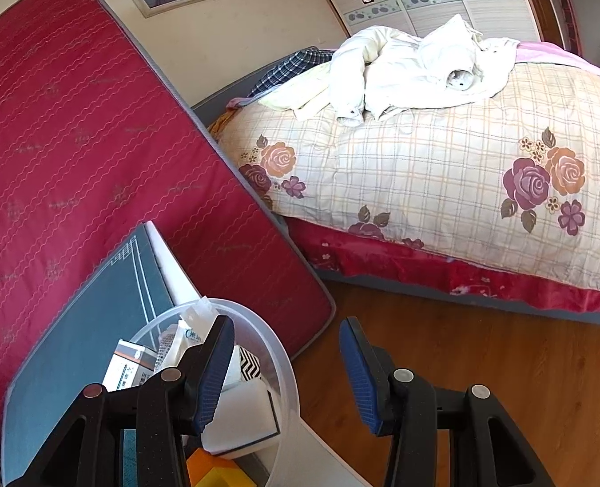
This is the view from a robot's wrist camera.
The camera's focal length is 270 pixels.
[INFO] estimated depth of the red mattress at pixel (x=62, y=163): 21.4 inches.
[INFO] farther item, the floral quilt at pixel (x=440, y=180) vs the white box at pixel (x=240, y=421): The floral quilt.
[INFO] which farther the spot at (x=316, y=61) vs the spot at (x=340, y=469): The spot at (x=316, y=61).
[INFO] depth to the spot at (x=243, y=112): 42.0 inches.
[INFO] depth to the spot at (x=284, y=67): 38.3 inches.
